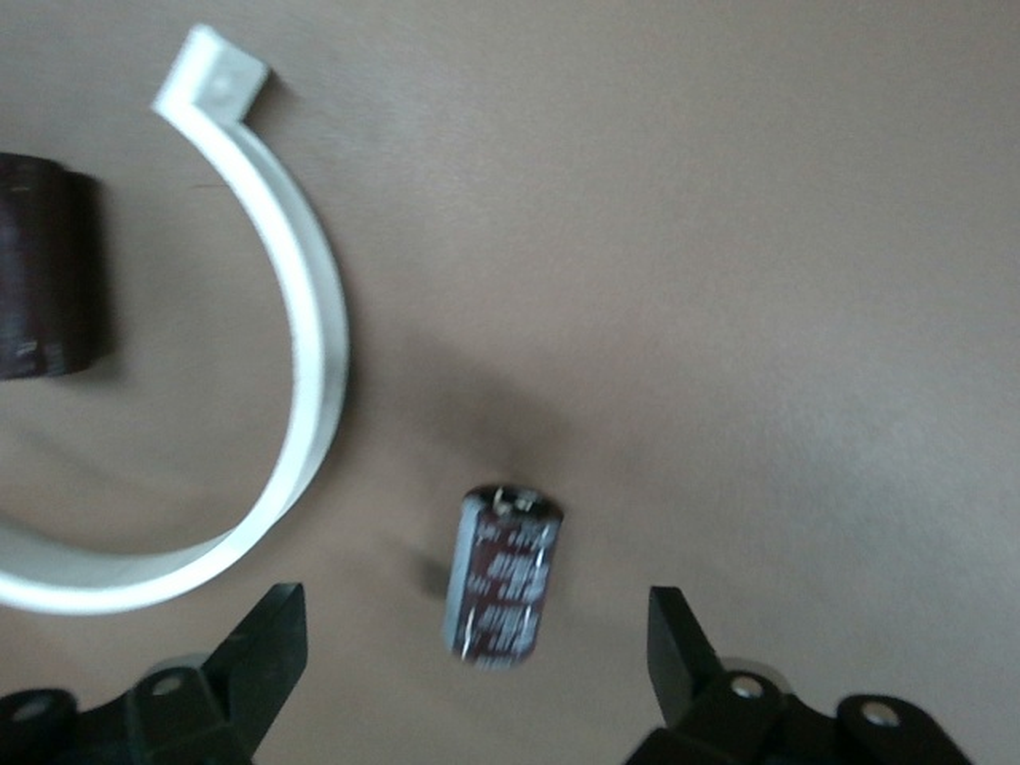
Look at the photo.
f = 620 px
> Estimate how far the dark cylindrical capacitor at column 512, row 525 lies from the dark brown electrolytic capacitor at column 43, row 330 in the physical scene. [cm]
14.5 centimeters
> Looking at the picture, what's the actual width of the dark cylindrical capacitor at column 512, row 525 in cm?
2.7 centimeters
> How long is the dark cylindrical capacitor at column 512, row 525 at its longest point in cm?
5.4 centimeters
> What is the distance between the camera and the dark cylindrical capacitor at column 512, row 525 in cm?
17.5 centimeters
